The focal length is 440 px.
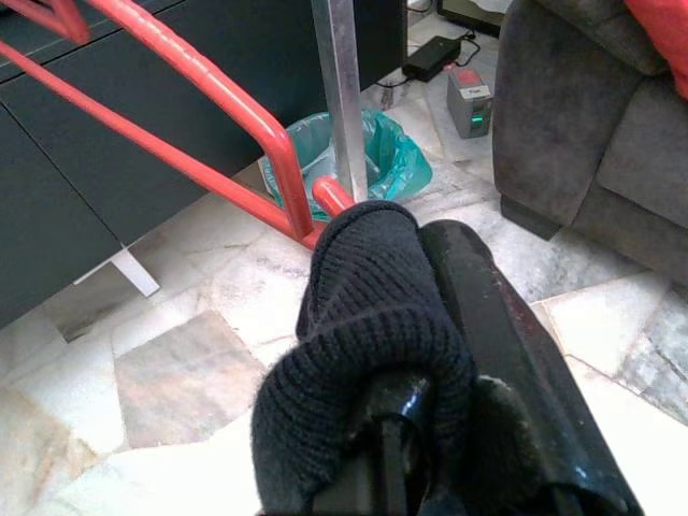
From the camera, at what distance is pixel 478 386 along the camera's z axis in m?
0.062

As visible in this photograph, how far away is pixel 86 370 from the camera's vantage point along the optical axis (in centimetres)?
88.2

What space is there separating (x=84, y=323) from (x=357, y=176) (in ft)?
2.680

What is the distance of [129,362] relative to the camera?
0.880m

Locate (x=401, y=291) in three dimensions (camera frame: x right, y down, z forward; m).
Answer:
(0.008, 0.006, 0.064)

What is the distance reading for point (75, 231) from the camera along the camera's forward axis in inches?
27.42

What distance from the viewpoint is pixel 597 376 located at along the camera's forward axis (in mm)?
763

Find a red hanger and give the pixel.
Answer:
(269,149)

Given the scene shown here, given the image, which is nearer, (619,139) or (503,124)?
(619,139)

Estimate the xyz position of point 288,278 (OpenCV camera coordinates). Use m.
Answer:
(-0.127, 0.062, 0.959)

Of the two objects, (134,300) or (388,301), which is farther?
(134,300)

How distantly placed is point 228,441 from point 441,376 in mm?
806

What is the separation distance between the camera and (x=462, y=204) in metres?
1.027

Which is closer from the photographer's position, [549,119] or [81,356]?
[549,119]

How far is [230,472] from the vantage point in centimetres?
73.6

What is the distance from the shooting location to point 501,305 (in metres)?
0.067

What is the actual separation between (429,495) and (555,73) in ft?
2.450

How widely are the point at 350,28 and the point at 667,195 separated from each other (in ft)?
1.855

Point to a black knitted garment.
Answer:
(366, 324)
